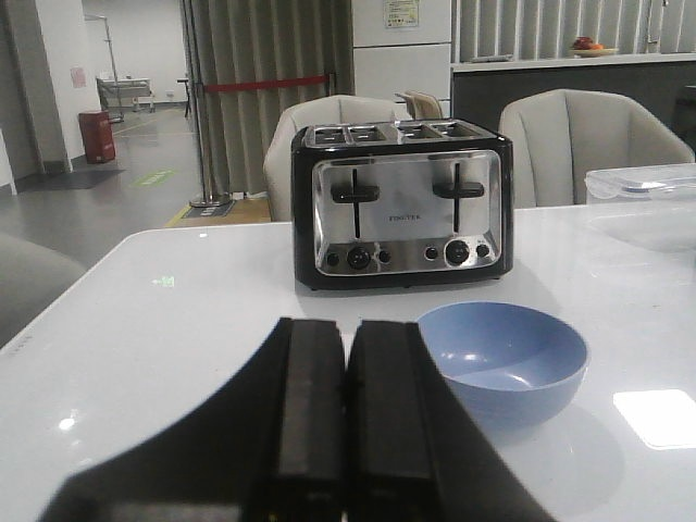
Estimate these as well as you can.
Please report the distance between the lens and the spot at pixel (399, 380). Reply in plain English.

The depth is 9.1 centimeters.

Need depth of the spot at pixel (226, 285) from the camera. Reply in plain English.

Approximately 66.6 centimeters.

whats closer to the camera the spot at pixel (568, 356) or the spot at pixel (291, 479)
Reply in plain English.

The spot at pixel (291, 479), it seems.

